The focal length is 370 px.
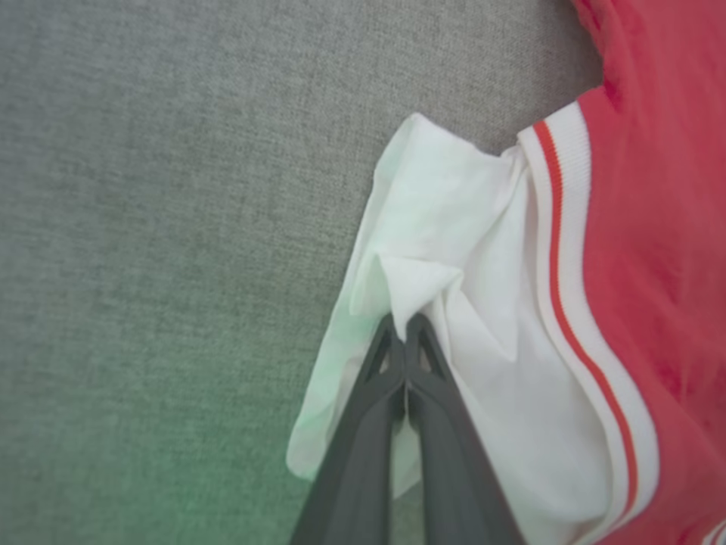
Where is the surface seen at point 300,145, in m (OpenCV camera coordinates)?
(-0.017, -0.035, 0.105)

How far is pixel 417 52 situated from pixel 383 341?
3.56 inches

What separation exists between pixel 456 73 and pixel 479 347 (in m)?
0.087

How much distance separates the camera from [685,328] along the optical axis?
4.35 inches

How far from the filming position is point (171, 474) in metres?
0.096

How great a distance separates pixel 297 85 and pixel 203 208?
4.3 centimetres

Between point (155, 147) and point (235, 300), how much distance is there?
4.3cm

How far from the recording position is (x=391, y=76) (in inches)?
4.38

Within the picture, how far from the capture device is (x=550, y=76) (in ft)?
0.402

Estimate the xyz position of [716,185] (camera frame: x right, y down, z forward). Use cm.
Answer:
(14.1, -3.5, 12.7)

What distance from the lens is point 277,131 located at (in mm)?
103

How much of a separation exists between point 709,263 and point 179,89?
176 mm

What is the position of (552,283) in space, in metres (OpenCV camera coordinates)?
(0.056, 0.003, 0.104)

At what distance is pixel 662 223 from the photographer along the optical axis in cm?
10.7

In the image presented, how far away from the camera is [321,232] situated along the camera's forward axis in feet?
0.344

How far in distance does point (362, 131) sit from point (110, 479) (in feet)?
0.358

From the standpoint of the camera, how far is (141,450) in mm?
95

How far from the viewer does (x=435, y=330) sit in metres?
0.096
